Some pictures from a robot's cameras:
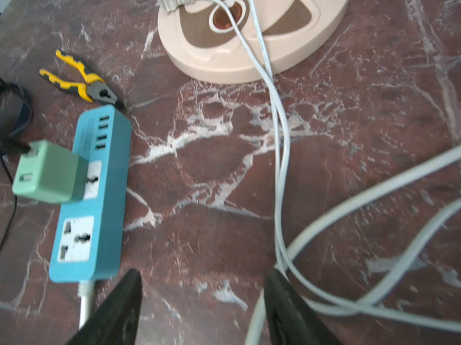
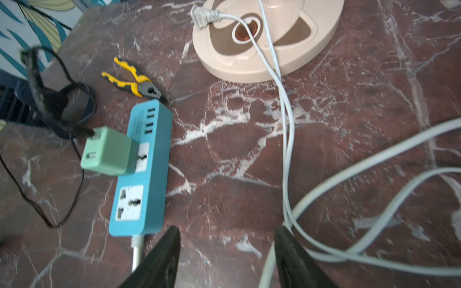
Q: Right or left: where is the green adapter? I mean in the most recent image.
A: left
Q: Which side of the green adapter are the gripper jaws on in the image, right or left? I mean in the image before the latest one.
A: right
